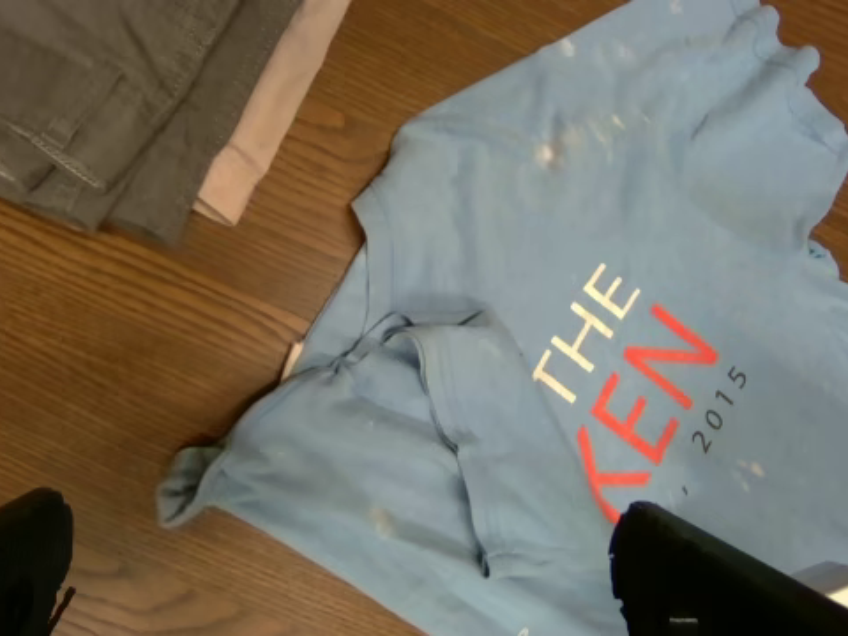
What left-right shift would put the TCP in line with the grey trousers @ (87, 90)?
Options: 114 millimetres left | 114 millimetres right
114 millimetres left
Up-down offset from the TCP line to the grey trousers, per the wrist camera?
Options: 52 millimetres down | 52 millimetres up
52 millimetres up
How far forward of the tool tip is the T-shirt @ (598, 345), along the tool axis?
Options: 242 millimetres | 122 millimetres | 480 millimetres | 952 millimetres
242 millimetres
Quick one: is the T-shirt leftward of the tool tip?
Options: Yes | No
No
how much further forward from the fingertips to the grey trousers
Options: 508 millimetres | 812 millimetres | 318 millimetres | 199 millimetres
199 millimetres
